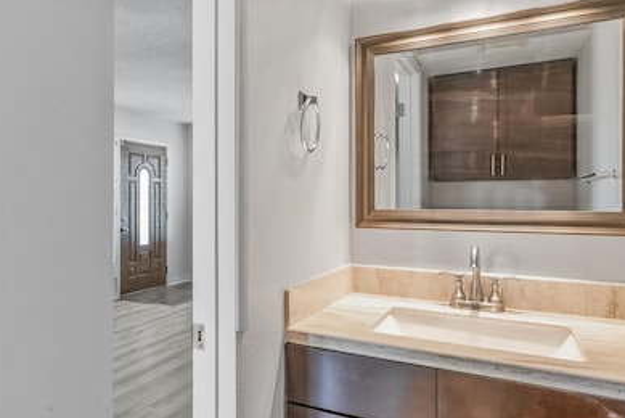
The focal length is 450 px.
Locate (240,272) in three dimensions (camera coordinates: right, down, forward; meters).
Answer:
(-0.18, 0.16, 1.10)

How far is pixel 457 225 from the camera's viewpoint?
1.74 meters

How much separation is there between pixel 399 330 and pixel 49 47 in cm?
168

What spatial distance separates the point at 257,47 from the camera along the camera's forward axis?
1.17 metres

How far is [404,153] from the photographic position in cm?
182

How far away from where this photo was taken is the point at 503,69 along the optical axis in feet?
5.60

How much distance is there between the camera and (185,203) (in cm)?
697

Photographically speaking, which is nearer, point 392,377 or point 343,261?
point 392,377

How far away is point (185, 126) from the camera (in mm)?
6682

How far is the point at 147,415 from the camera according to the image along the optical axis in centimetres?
259

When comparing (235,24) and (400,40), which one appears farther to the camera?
(400,40)

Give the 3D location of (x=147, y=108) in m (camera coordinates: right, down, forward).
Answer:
(-2.09, -1.26, 5.43)

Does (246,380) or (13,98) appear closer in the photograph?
(246,380)

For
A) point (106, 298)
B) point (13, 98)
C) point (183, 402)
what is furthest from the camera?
point (183, 402)

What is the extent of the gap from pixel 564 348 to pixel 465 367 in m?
0.40

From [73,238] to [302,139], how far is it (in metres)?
1.09

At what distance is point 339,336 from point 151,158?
5438mm

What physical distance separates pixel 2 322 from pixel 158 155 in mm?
4939

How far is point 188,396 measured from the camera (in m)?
2.84

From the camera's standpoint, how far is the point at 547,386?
1102mm

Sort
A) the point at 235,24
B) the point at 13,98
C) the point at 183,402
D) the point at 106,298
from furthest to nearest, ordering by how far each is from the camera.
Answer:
the point at 183,402
the point at 106,298
the point at 13,98
the point at 235,24

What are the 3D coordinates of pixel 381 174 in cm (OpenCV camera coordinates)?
(26, -14, 184)

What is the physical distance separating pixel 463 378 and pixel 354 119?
3.47ft
